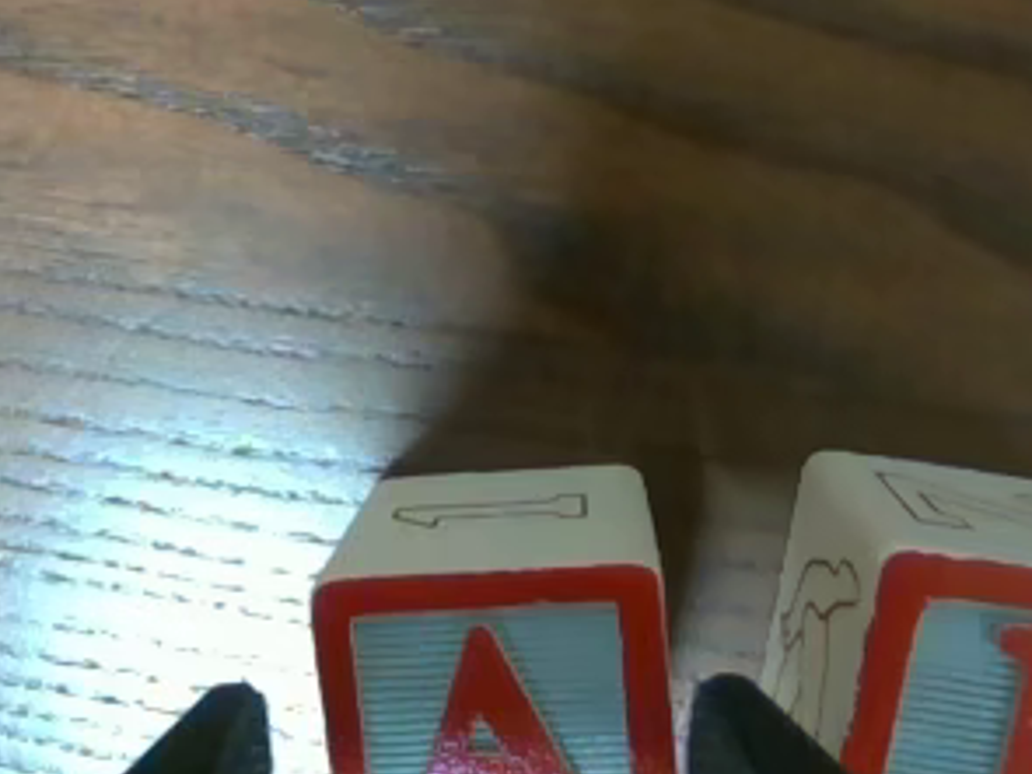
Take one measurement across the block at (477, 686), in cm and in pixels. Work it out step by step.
Physical size ≈ 2.8 cm
Edges: (322, 698), (667, 673)
Size in pixels = √((667 - 322)² + (698 - 673)²) = 346 px
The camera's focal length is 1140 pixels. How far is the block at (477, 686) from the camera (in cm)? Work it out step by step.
Distance from the camera = focal length · physical size / size in pixels = 1140 · 2.8 / 346 = 9.2 cm
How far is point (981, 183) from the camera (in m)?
0.114
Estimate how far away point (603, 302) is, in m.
0.119
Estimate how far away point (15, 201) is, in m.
0.123
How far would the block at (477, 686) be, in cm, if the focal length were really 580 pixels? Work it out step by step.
Distance from the camera = focal length · physical size / size in pixels = 580 · 2.8 / 346 = 4.7 cm
